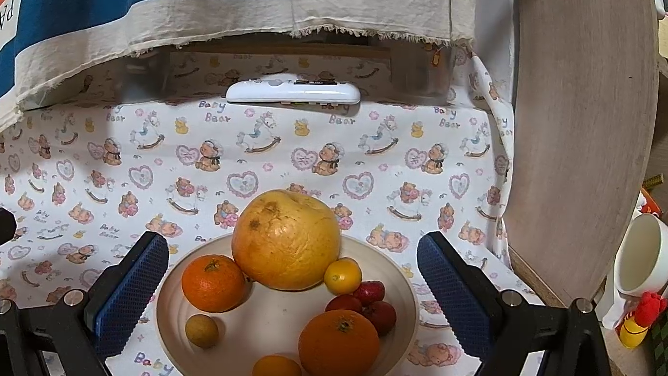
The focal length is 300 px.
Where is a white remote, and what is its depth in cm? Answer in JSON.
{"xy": [294, 92], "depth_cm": 29.9}
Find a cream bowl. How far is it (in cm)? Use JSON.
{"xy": [397, 349], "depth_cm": 15.4}
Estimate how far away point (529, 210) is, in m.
0.260
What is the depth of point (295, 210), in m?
0.220
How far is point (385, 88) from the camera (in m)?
0.388
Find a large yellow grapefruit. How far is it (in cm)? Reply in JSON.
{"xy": [287, 239], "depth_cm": 20.7}
